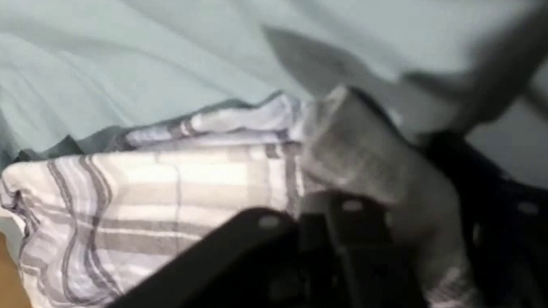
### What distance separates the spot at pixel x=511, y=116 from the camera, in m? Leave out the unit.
0.101

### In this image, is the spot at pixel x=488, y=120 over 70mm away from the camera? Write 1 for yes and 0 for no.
1

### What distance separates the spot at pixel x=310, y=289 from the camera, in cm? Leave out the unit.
9.6

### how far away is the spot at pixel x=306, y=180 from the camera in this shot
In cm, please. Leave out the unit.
13.2

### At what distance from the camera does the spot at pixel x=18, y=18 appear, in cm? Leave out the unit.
21.3

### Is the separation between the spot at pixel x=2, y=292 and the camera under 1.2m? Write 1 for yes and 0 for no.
1

